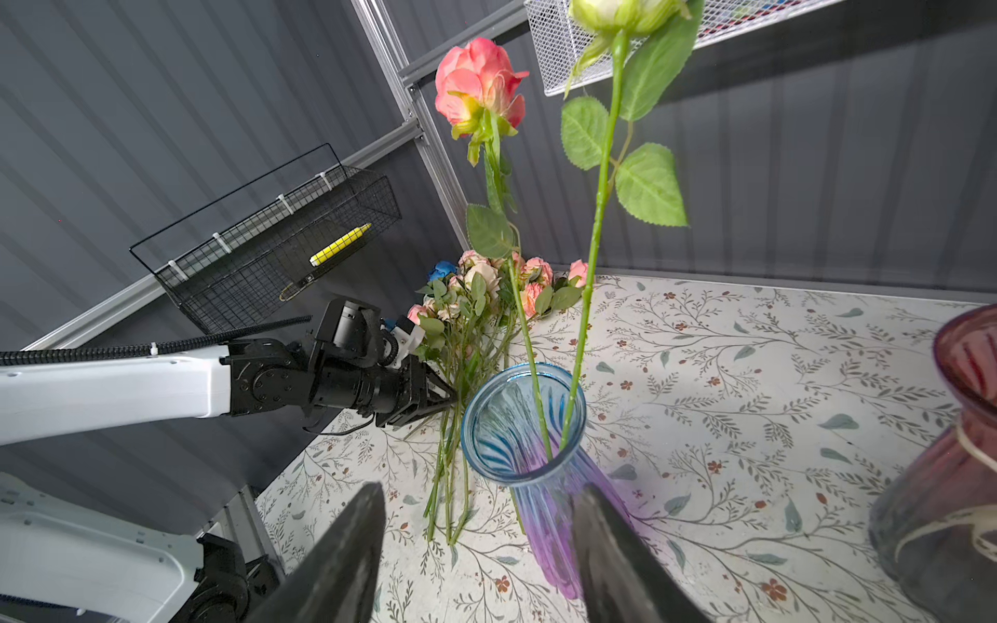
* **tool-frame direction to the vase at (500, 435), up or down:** down
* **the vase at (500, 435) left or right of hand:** right
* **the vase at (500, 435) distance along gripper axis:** 6 in
